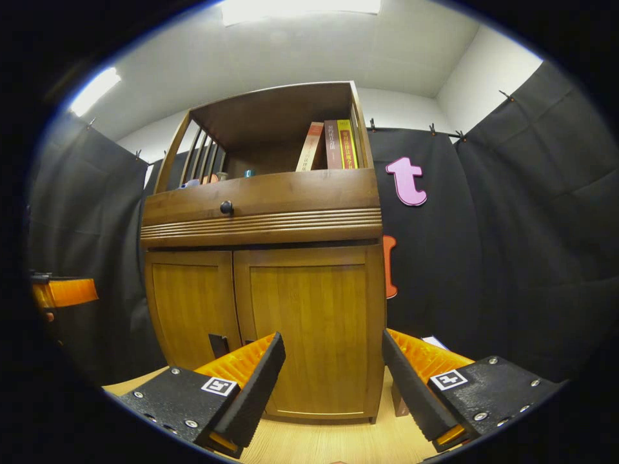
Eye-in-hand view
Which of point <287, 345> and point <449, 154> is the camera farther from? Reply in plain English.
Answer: Looks like point <449, 154>.
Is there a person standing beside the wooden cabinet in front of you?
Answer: No, nobody is standing beside the cabinet.
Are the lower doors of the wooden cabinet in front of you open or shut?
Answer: The lower cabinet doors are shut.
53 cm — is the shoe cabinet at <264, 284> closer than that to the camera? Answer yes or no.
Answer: Yes.
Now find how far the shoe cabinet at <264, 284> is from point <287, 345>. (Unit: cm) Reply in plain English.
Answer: About 14.9 cm, straight-line.
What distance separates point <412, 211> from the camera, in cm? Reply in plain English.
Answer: Close to 83.2 cm.
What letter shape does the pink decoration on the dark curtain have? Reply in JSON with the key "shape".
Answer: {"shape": "lowercase letter t"}
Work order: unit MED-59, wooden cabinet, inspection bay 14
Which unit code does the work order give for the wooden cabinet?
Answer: The work order gives the unit code MED-59.
